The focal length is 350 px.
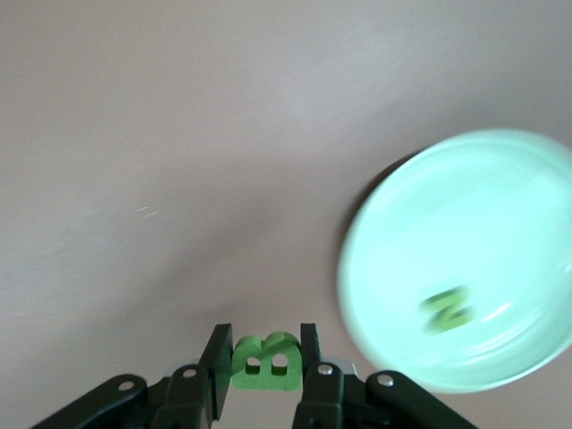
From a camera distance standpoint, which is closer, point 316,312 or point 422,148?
point 422,148

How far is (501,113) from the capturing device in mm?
256

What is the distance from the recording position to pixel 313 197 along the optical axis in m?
0.26

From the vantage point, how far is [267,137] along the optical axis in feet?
0.83

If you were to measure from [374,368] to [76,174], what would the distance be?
0.927ft

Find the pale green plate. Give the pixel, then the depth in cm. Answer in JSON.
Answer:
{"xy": [384, 242], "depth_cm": 26.6}

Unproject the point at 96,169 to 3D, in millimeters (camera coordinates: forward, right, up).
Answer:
(251, -139, 34)

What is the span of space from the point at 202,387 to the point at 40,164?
8.91 inches

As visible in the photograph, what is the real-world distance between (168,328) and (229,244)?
86 mm

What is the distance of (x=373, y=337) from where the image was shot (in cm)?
26.4

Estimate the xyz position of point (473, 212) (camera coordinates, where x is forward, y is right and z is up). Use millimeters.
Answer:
(265, 143, 3)

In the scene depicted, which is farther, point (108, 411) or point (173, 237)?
point (173, 237)

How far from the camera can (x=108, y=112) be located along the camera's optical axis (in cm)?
24.3

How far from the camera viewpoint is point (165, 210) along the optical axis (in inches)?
10.19

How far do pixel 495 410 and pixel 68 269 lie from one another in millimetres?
382

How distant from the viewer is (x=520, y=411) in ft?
1.01

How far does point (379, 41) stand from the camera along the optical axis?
242 mm
